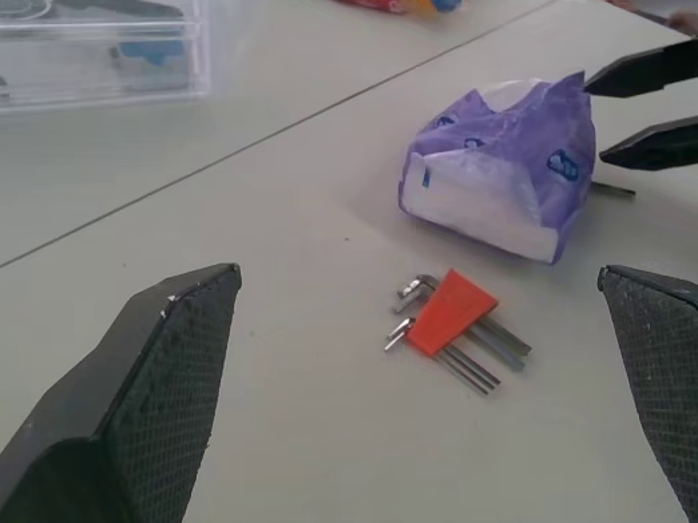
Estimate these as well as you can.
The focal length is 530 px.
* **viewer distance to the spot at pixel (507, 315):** 265 millimetres
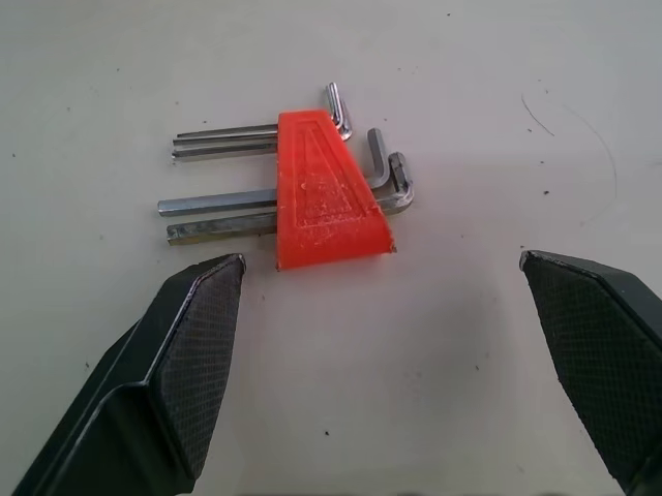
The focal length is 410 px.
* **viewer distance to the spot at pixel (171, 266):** 110 millimetres
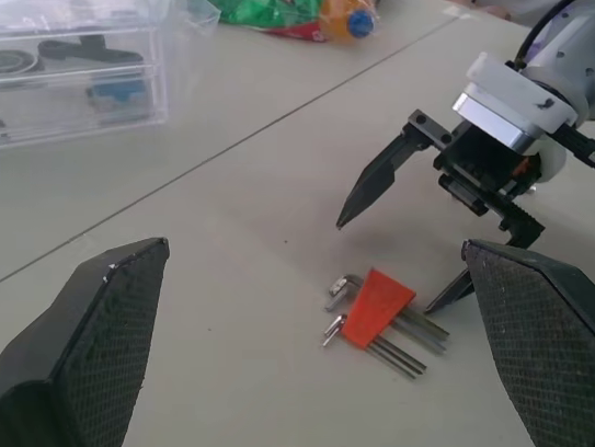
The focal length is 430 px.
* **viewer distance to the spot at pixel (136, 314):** 80 millimetres
